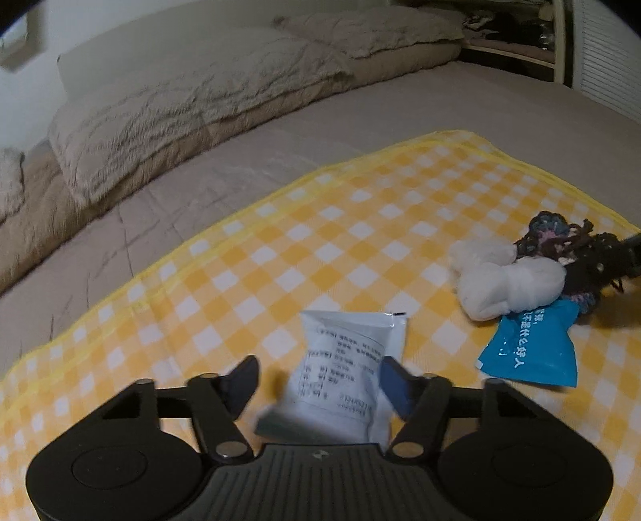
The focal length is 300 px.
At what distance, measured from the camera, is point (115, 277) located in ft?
0.871

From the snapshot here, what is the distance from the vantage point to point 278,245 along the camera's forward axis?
0.809ft

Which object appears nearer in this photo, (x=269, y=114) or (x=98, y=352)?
(x=98, y=352)

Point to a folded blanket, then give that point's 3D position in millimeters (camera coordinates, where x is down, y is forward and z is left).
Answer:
(200, 92), at (-385, 446, 229)

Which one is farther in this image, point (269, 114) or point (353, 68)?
point (353, 68)

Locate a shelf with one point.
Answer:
(521, 47)

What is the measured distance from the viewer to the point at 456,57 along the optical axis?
82.6 cm

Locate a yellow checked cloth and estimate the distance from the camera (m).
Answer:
(321,241), 0.242 m

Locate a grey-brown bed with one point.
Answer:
(441, 103)

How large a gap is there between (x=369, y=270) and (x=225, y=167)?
302 millimetres

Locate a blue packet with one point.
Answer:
(533, 348)

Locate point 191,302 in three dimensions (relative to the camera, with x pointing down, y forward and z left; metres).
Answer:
(0.008, 0.219, 0.101)

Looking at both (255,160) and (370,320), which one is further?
(255,160)

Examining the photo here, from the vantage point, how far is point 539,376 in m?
0.123

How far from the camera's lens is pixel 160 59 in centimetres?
47.3

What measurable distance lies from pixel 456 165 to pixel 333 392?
30.4 centimetres

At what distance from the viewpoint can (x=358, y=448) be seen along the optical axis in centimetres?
6.2

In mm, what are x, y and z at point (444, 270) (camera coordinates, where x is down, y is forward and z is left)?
(-16, 203, -89)

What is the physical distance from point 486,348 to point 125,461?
6.88 inches

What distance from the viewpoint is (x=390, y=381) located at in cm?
12.3

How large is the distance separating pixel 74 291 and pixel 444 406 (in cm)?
38.2

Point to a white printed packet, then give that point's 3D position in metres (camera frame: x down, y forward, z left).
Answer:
(343,361), at (0.034, 0.145, -0.012)

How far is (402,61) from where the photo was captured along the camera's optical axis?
668 millimetres
